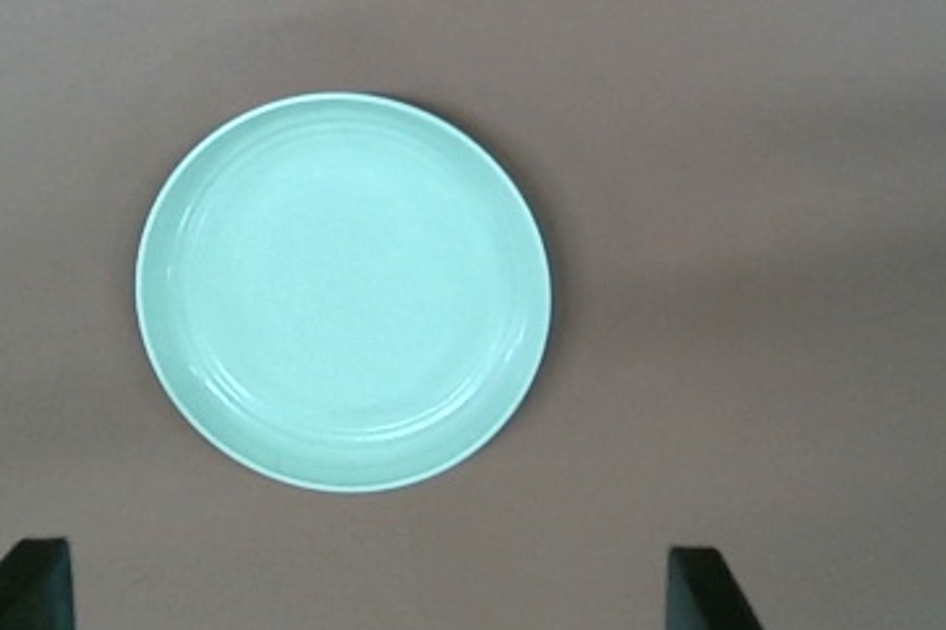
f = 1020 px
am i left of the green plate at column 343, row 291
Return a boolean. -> false
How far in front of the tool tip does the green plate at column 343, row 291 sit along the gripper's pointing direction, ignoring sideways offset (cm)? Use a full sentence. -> The green plate at column 343, row 291 lies ahead of the gripper tips, along the gripper axis, by 33.9cm.
